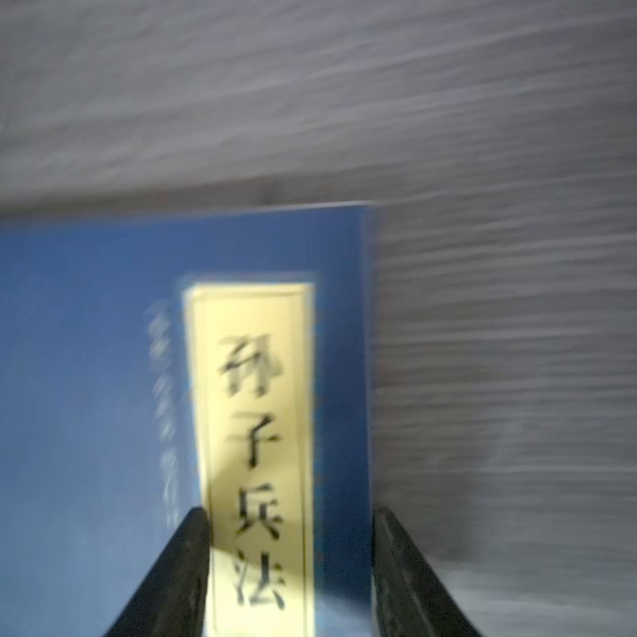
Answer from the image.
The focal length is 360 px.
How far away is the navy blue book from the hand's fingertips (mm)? 53
